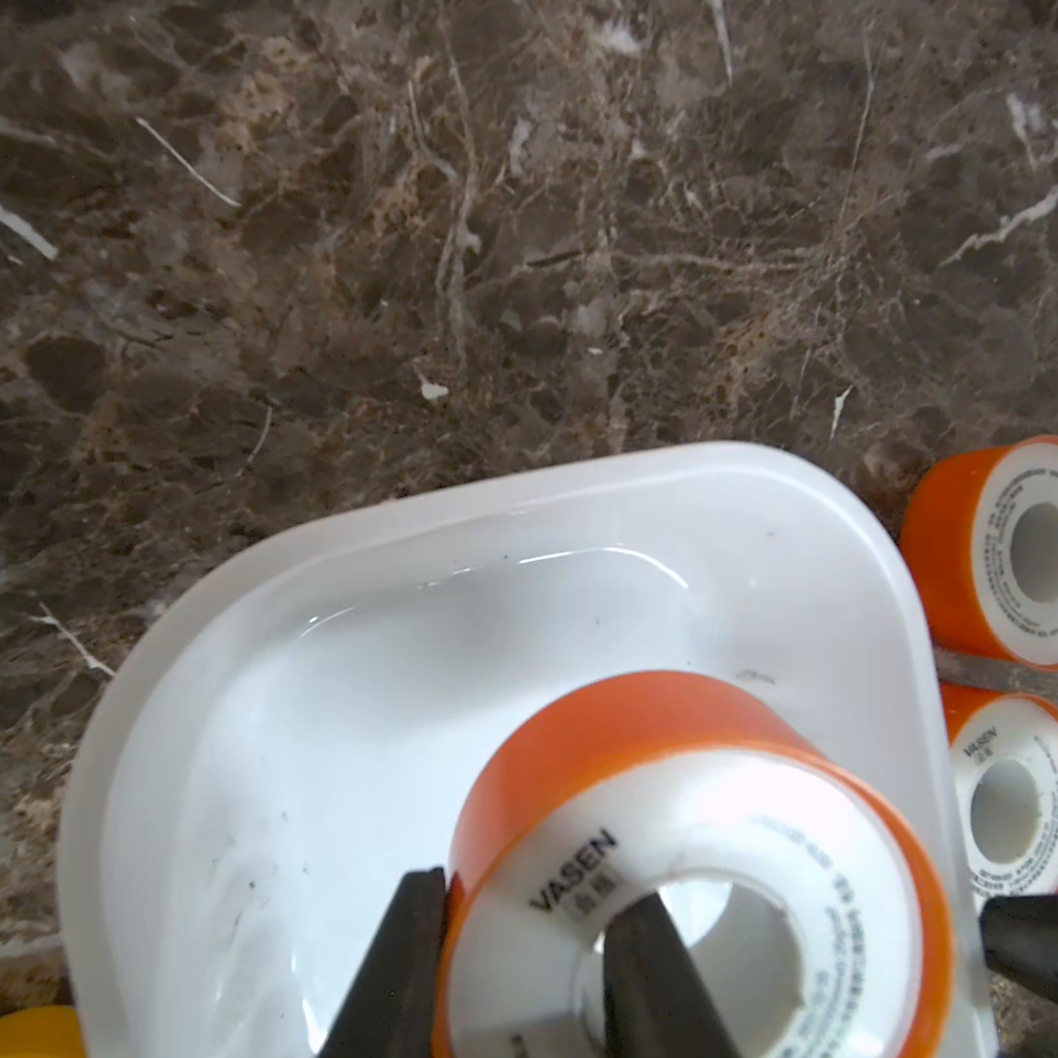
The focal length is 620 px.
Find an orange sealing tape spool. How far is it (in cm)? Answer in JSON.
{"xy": [655, 785], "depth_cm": 7.9}
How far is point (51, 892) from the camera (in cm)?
14.4
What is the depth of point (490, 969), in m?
0.08
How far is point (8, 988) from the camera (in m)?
0.14
